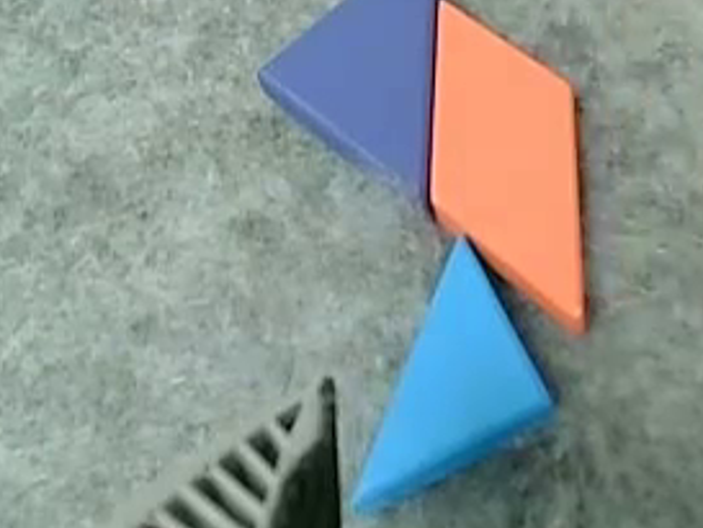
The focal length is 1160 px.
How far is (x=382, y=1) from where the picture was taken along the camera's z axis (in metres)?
0.222

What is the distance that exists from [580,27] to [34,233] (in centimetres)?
11.0

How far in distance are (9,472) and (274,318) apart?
5.1 cm

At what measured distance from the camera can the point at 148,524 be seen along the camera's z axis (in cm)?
10.3

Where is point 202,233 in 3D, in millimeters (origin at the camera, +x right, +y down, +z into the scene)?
(-27, -6, 217)

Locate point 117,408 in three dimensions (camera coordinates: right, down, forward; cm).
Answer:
(-4.0, 2.4, 20.5)

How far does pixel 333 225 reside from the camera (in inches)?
8.28

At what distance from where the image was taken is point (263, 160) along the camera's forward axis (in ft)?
0.725

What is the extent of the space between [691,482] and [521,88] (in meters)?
0.076

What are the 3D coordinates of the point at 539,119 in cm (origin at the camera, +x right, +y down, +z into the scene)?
(3.3, -2.6, 20.4)

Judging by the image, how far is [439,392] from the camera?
0.592 feet

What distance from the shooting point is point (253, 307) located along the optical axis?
0.678 feet

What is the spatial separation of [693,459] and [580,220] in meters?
0.046

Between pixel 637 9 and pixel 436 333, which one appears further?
pixel 637 9

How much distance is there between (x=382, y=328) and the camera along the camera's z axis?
0.198m

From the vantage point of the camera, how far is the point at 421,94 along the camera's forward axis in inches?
8.32

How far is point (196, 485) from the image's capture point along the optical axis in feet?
0.353

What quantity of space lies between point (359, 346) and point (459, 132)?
0.138 ft

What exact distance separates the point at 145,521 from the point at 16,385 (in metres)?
0.116
